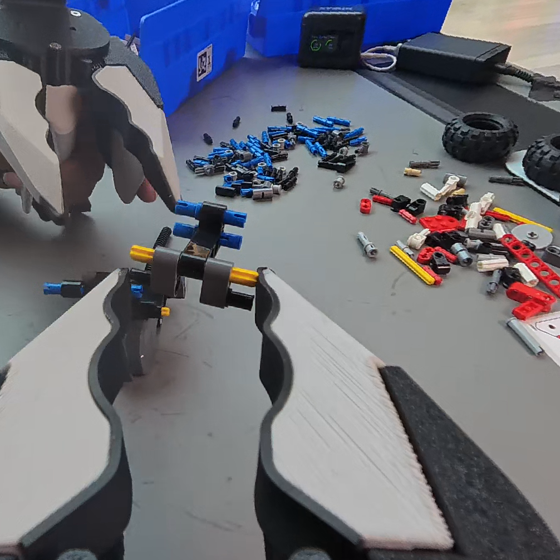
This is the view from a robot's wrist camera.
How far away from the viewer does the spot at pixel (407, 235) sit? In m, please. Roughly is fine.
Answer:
0.34 m
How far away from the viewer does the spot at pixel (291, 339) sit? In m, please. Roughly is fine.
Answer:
0.10 m
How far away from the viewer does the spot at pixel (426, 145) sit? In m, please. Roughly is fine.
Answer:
0.46 m
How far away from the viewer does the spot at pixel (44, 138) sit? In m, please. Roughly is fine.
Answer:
0.19 m
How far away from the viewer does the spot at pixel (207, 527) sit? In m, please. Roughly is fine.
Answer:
0.18 m
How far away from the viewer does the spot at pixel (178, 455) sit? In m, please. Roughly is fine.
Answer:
0.20 m
